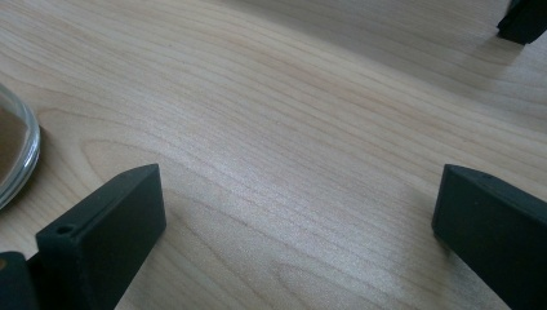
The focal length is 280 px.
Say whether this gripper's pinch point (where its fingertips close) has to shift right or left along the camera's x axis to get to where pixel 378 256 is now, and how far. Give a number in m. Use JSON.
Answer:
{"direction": "right", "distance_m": 0.021}

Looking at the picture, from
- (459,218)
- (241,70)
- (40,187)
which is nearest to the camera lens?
(459,218)

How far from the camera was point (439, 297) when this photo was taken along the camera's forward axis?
0.073 m

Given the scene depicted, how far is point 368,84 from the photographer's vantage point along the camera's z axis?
10.7 cm

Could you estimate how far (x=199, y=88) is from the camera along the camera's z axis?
0.349ft

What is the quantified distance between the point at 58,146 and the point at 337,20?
4.76 inches

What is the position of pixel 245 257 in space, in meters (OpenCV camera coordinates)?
(-0.008, 0.029, 0.078)

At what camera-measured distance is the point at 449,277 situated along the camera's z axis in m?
0.075

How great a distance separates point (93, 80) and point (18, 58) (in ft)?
0.119

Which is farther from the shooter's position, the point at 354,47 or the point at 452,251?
the point at 354,47

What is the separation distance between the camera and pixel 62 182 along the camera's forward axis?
88 mm

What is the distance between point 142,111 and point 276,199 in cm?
5.9

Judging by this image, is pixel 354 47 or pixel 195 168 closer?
pixel 195 168

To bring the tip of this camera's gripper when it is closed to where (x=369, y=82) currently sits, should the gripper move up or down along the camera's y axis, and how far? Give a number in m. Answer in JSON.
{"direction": "up", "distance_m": 0.035}

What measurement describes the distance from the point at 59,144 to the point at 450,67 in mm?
148

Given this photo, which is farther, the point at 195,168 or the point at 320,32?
the point at 320,32

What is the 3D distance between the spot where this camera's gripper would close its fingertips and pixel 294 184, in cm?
2.5

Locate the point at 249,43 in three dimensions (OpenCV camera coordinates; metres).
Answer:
(-0.010, -0.047, 0.118)

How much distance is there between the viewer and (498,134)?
0.317 feet

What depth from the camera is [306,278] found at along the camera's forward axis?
75 millimetres

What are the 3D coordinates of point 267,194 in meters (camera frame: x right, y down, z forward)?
(-0.002, 0.012, 0.086)

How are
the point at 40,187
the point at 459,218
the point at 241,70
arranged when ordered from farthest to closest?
1. the point at 241,70
2. the point at 40,187
3. the point at 459,218

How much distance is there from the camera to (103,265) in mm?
53

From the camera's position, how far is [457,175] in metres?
0.066

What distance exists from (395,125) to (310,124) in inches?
1.18

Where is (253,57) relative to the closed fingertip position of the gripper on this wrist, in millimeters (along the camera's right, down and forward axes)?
(-17, -46, 2)

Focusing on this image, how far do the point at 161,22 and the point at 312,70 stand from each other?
7.2cm
